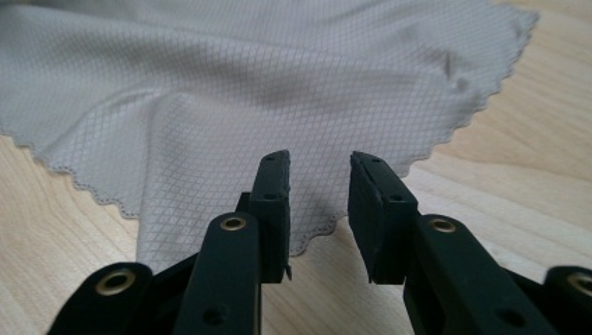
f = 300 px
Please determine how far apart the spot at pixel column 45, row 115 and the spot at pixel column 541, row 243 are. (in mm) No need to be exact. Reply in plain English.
About 228 mm.
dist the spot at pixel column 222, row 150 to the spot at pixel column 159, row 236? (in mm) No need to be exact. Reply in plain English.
I get 44 mm.
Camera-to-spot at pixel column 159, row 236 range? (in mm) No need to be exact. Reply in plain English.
Somewhere near 108 mm.
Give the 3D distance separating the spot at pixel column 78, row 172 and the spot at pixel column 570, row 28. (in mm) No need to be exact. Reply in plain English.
~261 mm
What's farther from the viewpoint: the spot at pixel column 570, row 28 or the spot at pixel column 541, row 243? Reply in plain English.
The spot at pixel column 570, row 28 lies farther out.
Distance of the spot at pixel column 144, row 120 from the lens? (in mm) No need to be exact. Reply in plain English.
Roughly 146 mm.
